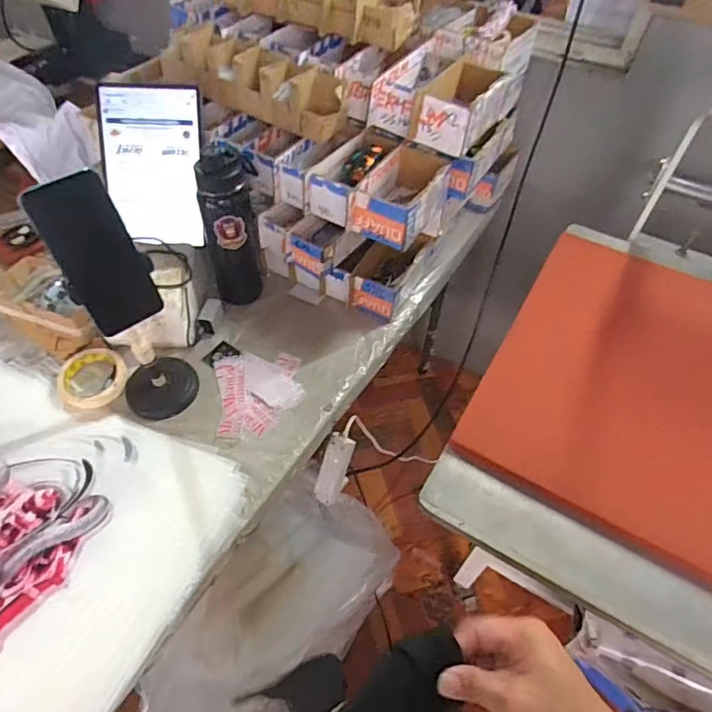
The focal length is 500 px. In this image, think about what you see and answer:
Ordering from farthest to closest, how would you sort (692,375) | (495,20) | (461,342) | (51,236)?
(461,342)
(495,20)
(692,375)
(51,236)

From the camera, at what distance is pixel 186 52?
0.850 metres

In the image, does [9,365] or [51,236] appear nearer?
[51,236]

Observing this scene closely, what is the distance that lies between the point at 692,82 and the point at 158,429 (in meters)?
1.071

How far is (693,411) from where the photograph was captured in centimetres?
60.9

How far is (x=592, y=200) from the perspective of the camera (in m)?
1.106

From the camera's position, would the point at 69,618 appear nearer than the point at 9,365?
Yes

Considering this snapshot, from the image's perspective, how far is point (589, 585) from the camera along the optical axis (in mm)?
526

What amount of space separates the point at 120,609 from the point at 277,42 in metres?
0.869

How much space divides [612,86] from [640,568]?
88.6cm

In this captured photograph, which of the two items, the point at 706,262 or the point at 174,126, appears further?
the point at 706,262

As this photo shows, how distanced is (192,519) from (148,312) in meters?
0.277

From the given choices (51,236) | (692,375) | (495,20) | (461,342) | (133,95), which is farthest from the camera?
(461,342)

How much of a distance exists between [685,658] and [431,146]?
0.726 m

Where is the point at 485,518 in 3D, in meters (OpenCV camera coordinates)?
(0.144, 0.180, 0.558)

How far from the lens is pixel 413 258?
2.946ft

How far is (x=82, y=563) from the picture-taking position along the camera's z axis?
62.4 centimetres

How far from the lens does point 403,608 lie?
132.6cm

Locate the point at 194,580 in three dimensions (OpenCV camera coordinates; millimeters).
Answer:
(-196, 274, 613)

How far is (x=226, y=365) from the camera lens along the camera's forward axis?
0.831 meters

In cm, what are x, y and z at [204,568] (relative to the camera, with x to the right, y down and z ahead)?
(-18.8, 26.4, 62.6)

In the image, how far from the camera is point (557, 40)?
93.6 centimetres

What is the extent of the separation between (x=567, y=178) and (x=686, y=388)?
2.058 ft
